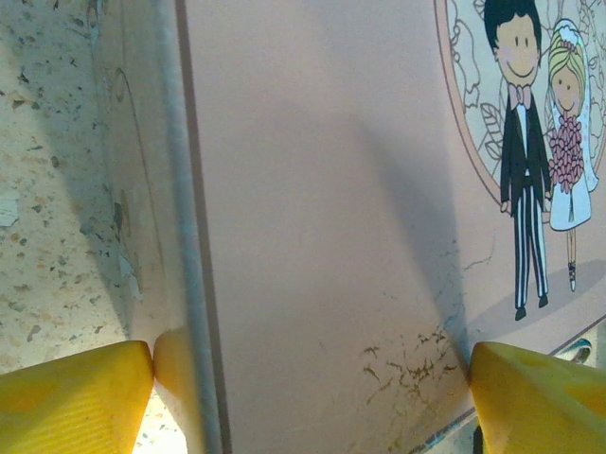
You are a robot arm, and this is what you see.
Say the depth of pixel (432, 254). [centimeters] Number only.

9.0

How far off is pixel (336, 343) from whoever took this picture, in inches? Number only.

3.0

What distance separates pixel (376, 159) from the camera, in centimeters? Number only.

8.0

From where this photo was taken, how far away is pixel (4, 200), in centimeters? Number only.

10.5

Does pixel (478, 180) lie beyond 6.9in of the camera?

No.

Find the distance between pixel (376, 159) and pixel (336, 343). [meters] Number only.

0.040

